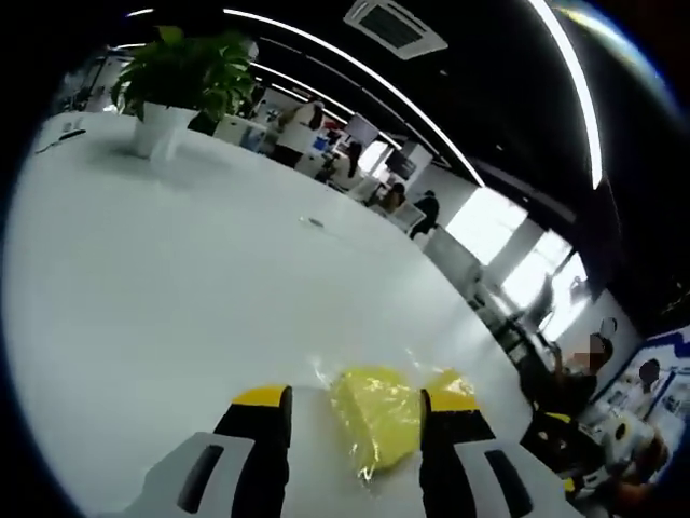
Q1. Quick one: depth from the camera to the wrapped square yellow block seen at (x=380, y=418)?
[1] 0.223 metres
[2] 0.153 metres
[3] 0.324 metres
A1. [2]

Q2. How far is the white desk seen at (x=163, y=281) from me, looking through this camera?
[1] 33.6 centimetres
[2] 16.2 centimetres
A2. [2]

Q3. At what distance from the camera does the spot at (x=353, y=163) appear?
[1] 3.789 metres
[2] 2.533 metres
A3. [2]

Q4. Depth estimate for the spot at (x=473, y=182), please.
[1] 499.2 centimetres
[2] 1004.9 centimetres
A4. [1]

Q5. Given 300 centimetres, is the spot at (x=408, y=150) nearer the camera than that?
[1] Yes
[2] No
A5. [2]

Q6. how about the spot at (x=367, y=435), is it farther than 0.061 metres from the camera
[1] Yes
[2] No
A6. [1]

